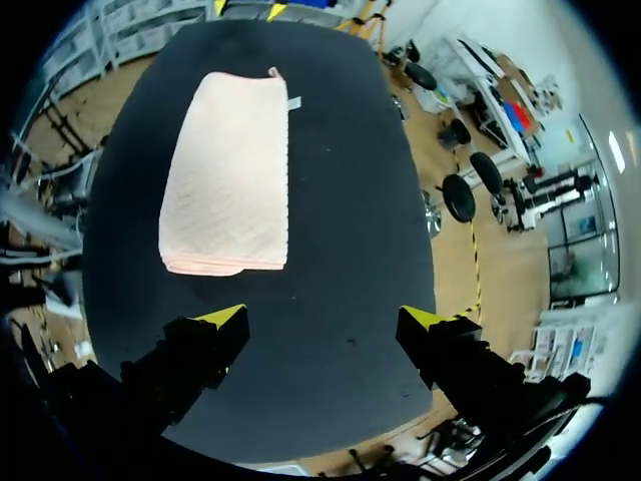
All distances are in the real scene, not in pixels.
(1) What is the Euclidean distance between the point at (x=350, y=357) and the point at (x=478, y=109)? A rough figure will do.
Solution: 123 in.
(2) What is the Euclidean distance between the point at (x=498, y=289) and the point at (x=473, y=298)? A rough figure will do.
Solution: 20 in.
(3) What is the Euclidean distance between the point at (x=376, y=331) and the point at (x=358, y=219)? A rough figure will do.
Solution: 8 in.
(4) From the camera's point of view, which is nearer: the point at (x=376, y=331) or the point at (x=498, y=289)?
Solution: The point at (x=376, y=331).
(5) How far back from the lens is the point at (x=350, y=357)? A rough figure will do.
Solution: 12 in.
